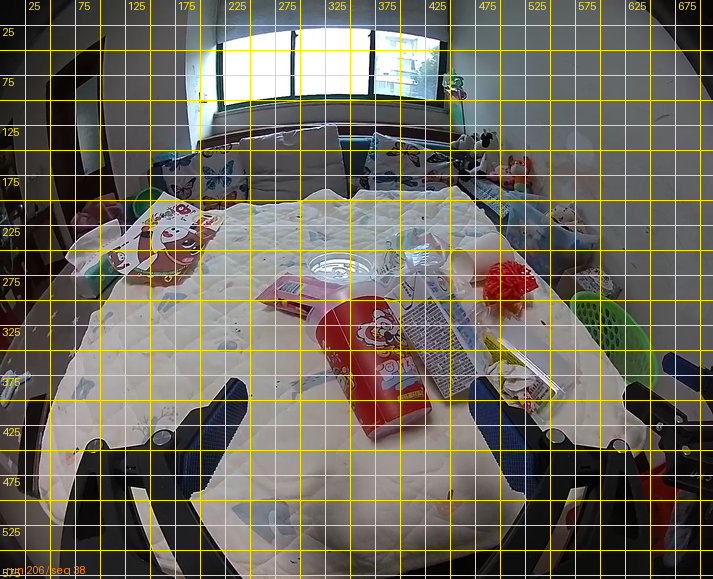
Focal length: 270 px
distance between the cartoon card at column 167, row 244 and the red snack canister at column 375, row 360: 0.468 m
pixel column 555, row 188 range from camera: 1.053 m
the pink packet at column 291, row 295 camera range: 0.314 m
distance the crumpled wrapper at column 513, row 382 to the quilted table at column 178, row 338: 0.372 m
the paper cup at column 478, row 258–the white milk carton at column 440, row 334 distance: 0.193 m
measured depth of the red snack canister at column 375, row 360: 0.201 m
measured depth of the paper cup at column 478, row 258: 0.354 m
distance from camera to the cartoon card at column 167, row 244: 0.431 m
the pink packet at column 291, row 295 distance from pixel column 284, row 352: 0.067 m
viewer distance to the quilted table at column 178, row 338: 0.295 m
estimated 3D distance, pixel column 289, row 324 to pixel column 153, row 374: 0.180 m
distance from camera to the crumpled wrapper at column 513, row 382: 0.198 m
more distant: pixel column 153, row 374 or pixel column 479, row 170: pixel column 479, row 170
